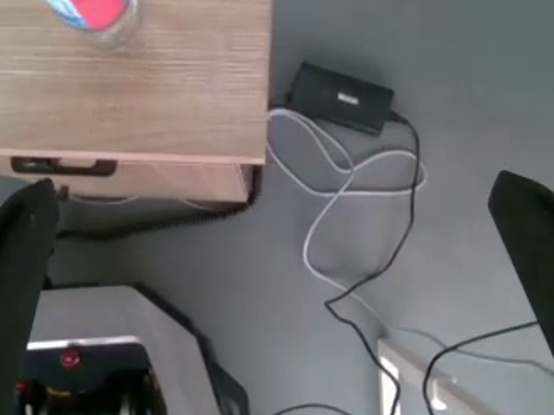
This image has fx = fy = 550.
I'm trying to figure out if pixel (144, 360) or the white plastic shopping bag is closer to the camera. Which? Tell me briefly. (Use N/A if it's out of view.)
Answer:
N/A
